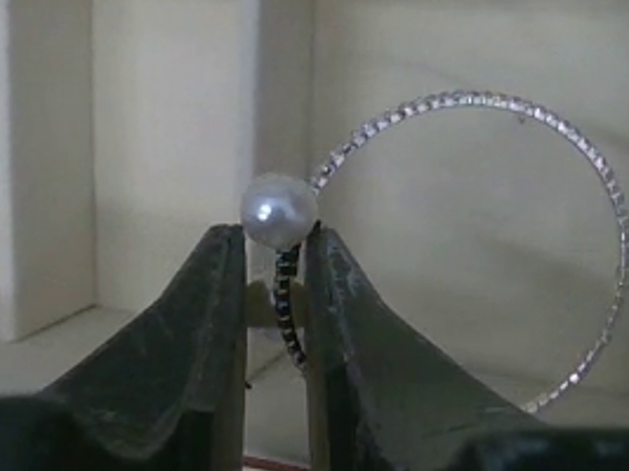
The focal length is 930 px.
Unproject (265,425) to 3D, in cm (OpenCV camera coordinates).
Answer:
(-0.9, 3.2, 16.3)

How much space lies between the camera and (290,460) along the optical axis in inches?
6.06

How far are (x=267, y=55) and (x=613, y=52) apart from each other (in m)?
0.070

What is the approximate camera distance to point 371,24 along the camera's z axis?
19.5 cm

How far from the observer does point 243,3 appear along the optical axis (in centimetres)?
16.7

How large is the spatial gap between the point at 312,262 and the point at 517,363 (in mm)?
85

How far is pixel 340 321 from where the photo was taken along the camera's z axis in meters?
0.104

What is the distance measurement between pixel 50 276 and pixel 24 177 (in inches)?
0.98

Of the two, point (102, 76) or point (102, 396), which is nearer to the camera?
point (102, 396)

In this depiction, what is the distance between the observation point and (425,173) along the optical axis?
19.8cm

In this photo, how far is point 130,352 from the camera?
0.307ft

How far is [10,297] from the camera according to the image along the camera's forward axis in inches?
7.55

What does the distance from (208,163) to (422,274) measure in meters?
0.054

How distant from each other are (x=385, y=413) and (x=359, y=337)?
0.068ft

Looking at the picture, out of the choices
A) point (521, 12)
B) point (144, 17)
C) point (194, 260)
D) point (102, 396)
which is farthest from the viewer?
point (144, 17)

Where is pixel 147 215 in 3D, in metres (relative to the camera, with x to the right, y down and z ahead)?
(-0.039, -0.005, 0.217)

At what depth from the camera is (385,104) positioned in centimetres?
19.7

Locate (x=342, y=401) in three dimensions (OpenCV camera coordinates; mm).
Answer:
(2, 15, 85)

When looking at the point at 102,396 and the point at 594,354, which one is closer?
the point at 102,396

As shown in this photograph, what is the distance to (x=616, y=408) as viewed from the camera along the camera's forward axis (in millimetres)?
193

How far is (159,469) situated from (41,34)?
0.155 m

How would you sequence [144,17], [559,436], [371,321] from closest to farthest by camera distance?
[559,436], [371,321], [144,17]
